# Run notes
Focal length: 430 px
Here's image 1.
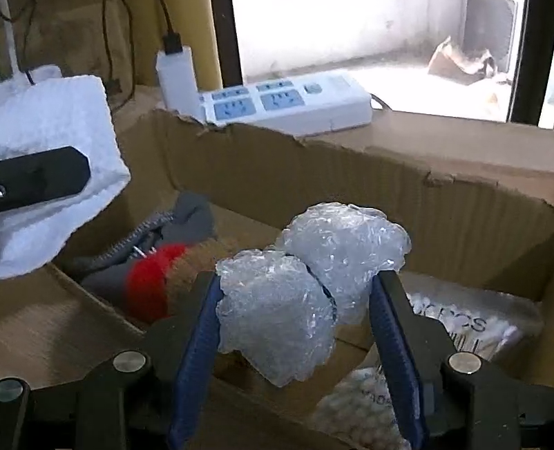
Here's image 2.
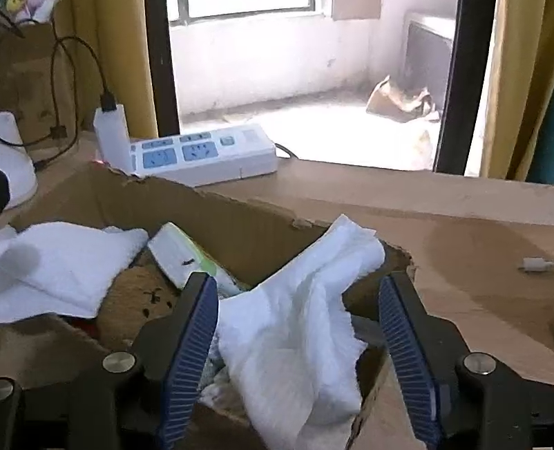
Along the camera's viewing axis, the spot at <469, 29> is 38 in out.
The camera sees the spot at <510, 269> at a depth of 12 in.
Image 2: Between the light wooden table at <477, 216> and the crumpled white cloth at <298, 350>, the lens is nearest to the crumpled white cloth.
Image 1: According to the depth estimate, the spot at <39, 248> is 6 in from the camera.
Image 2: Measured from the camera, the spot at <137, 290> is 9 in away.
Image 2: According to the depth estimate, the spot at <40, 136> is 19 in from the camera.
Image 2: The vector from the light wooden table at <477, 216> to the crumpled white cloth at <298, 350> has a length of 10 in.
